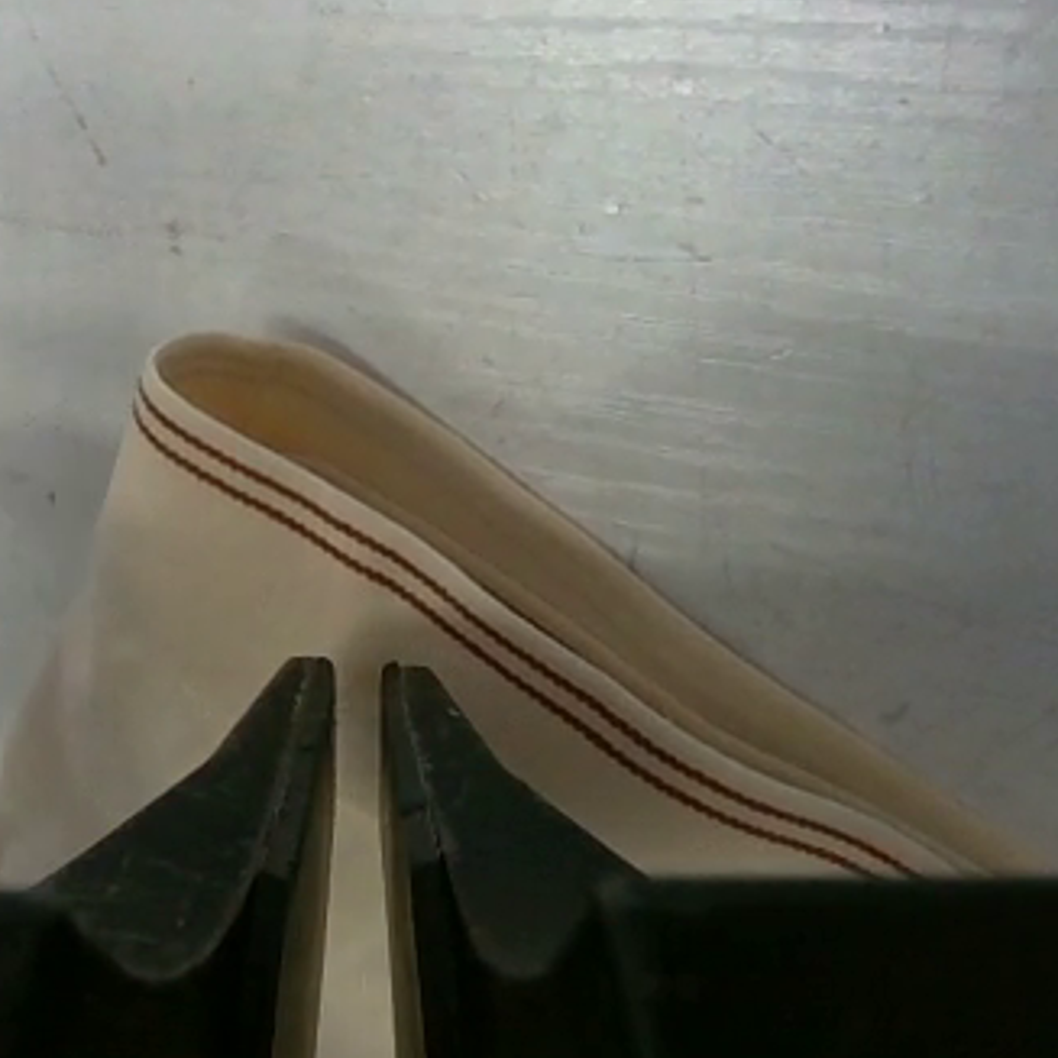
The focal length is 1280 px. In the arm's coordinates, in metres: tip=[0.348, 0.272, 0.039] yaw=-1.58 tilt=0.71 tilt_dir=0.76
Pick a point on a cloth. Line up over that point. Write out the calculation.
Cloth: at (296, 512)
Where the gripper would land: (386, 632)
Gap right in the image ~ -0.011 m
Gap up in the image ~ 0.015 m
Image right, in the arm's axes = (cos(yaw), sin(yaw)) = (cos(-1.58), sin(-1.58)) = (-0.009, -1.000)
Image up, in the arm's axes = (-sin(yaw), cos(yaw)) = (1.000, -0.009)
Move = gap right * image right + gap up * image up = -0.011 * (-0.009, -1.000) + 0.015 * (1.000, -0.009) = (0.015, 0.011) m
New position = tip + move = (0.348, 0.272) + (0.015, 0.011) = (0.363, 0.283) m
Distance to move = sqrt(0.015**2 + 0.011**2) = 0.019 m
Already lined up (within 0.02 m)? 0.019 < 0.02, so yes
